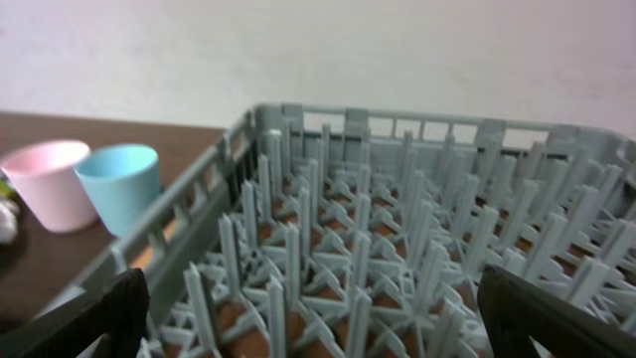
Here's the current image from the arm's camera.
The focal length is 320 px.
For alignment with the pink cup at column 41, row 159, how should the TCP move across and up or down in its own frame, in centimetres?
Left 30.6 centimetres, down 5.8 centimetres
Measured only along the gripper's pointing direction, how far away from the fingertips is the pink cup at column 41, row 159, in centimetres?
Approximately 25.7 centimetres
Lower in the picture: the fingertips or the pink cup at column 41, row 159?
The fingertips
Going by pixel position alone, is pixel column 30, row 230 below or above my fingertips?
Above
